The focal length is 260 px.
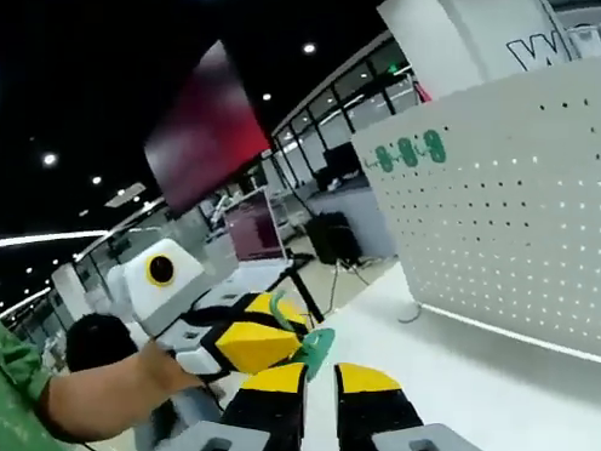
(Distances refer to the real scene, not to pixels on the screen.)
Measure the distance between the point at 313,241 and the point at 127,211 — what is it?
211.37 inches

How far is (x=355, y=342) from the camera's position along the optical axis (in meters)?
0.479

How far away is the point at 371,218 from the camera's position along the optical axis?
233.4cm

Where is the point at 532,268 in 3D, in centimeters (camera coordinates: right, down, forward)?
(28.8, 4.7, 21.8)

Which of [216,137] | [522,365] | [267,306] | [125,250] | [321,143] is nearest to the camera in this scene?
[267,306]

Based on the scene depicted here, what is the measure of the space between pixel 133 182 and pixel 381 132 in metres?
5.625

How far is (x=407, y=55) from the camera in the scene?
6.814 feet

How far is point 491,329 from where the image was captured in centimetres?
31.7

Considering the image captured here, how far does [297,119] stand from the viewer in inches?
213.23

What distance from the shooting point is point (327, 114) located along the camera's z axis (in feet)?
15.454

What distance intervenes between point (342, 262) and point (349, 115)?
2926 millimetres

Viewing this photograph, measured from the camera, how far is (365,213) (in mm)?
2367

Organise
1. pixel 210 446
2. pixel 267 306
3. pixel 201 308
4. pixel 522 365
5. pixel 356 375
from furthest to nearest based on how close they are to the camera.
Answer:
pixel 522 365
pixel 201 308
pixel 267 306
pixel 356 375
pixel 210 446

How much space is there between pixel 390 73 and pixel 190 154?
352.1 centimetres

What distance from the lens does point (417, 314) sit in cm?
46.0

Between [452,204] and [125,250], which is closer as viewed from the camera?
[452,204]

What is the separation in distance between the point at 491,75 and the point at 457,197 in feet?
8.249

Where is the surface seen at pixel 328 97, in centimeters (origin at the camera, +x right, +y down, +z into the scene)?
(50.0, -246.0, 445.8)

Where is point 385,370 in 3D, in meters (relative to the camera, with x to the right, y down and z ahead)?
(0.144, 0.248, 0.371)

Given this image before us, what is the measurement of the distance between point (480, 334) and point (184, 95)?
929 millimetres

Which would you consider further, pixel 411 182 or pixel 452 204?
pixel 411 182

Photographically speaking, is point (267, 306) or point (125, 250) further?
point (125, 250)

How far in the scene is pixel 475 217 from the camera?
0.912 ft
